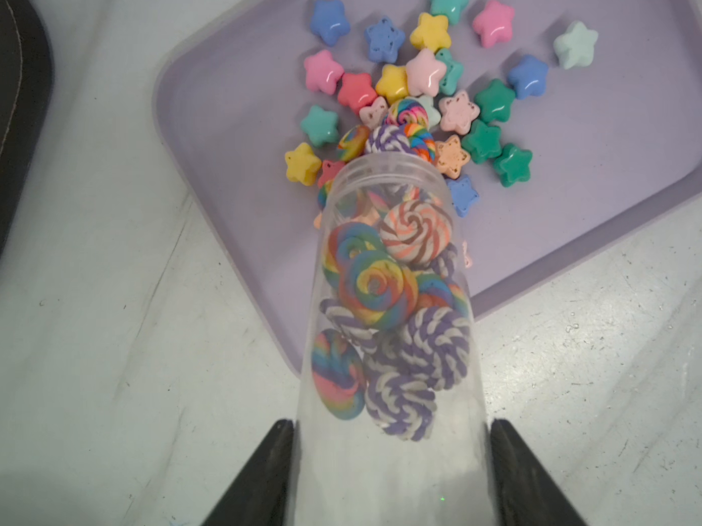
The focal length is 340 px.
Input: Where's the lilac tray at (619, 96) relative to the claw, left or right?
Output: right
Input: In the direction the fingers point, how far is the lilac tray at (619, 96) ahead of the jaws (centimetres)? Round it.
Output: 16 centimetres
